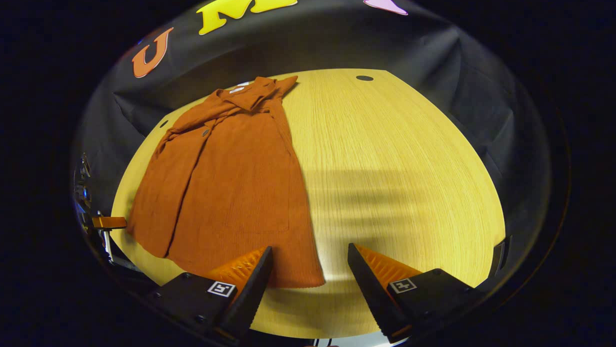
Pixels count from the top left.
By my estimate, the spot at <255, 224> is 171 millimeters from the camera.
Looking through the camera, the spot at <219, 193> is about 206 millimeters away.
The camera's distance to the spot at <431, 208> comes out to 149 millimeters.
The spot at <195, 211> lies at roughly 192 millimeters from the camera.
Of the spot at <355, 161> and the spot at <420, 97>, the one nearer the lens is the spot at <355, 161>.
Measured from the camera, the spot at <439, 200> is 152 millimeters away.
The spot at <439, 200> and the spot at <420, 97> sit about 346 millimeters from each other.
